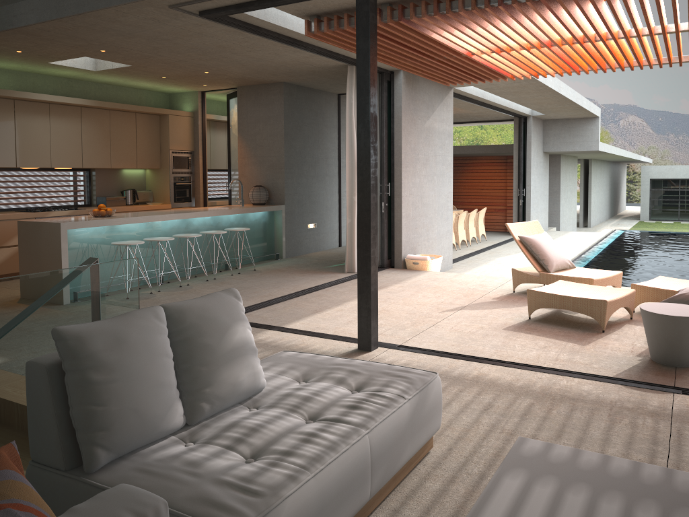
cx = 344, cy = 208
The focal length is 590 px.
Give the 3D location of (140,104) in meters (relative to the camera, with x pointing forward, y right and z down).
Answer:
(10.65, -3.66, -1.86)

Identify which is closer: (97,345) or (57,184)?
(97,345)

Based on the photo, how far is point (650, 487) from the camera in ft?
7.14

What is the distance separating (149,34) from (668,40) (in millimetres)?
5639

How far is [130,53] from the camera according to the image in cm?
753

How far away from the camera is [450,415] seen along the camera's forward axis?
3447 millimetres

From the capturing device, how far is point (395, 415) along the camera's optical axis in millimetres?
2537

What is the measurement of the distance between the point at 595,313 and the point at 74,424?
4589 mm

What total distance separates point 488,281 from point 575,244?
25.1ft

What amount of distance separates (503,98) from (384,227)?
618cm

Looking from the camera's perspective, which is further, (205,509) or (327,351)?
(327,351)

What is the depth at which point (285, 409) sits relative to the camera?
8.36ft

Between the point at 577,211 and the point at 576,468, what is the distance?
37770 millimetres

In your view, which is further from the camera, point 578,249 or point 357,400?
point 578,249

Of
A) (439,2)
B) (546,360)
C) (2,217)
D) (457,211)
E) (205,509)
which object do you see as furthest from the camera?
(457,211)

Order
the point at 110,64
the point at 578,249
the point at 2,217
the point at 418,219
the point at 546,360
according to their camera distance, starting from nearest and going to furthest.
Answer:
the point at 546,360
the point at 2,217
the point at 110,64
the point at 418,219
the point at 578,249

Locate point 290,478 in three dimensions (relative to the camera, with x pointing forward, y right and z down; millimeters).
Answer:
(1953, -178, 886)

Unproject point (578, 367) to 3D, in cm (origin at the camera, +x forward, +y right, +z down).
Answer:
(434, 171, 116)

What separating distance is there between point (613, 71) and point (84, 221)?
6926mm

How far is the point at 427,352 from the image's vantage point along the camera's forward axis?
466 centimetres

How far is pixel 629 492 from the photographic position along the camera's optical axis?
2140 mm

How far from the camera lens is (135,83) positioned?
991 cm

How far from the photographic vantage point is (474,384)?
13.0 feet
